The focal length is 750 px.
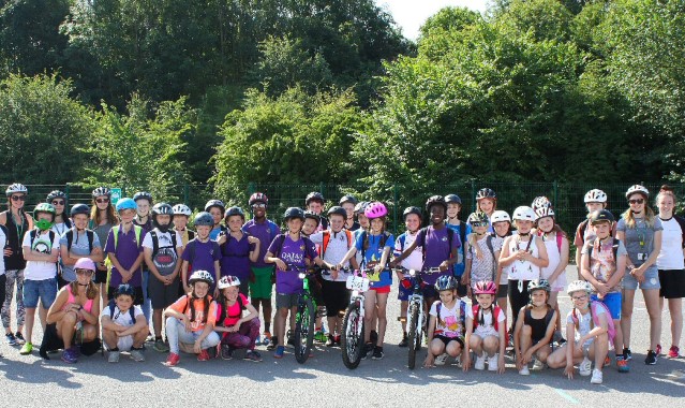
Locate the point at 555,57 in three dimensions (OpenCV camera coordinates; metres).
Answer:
(7.07, -4.85, 24.98)

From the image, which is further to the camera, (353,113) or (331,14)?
(331,14)

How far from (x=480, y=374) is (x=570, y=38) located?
3175 centimetres

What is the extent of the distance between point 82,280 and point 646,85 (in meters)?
21.0

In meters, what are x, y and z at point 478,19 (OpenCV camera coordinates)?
(4.89, -6.60, 27.08)

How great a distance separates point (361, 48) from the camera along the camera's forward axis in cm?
4922

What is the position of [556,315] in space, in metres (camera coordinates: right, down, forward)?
(2.36, 1.22, 8.28)

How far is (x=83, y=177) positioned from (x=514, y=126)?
18.3 m

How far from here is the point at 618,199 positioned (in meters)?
21.8

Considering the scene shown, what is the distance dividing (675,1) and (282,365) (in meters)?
20.8

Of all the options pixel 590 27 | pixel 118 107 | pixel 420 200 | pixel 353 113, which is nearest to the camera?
pixel 420 200

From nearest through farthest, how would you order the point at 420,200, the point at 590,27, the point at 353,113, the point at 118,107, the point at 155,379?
the point at 155,379 → the point at 420,200 → the point at 353,113 → the point at 590,27 → the point at 118,107

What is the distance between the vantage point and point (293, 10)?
162ft

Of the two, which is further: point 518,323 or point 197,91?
point 197,91

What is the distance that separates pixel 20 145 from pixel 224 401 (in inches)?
1145

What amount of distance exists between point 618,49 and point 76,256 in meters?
21.9

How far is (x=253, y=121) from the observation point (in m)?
26.7

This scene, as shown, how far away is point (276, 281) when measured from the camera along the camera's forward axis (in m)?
9.35

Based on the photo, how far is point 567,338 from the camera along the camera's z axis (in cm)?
804

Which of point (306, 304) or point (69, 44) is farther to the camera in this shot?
point (69, 44)

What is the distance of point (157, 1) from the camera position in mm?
47062

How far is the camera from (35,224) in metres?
9.23

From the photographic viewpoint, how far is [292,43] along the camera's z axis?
44.7 m
